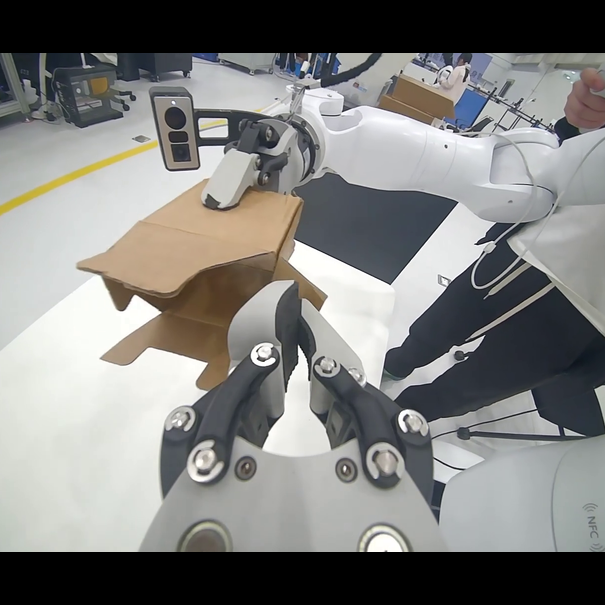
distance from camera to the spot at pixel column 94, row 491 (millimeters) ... 268
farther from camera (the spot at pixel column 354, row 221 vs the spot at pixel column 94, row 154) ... spot at pixel column 94, row 154
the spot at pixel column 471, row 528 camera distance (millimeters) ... 272
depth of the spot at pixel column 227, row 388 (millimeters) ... 80
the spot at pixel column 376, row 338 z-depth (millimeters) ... 529
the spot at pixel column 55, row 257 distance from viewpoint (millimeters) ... 1140
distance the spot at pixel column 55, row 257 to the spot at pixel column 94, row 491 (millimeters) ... 1441
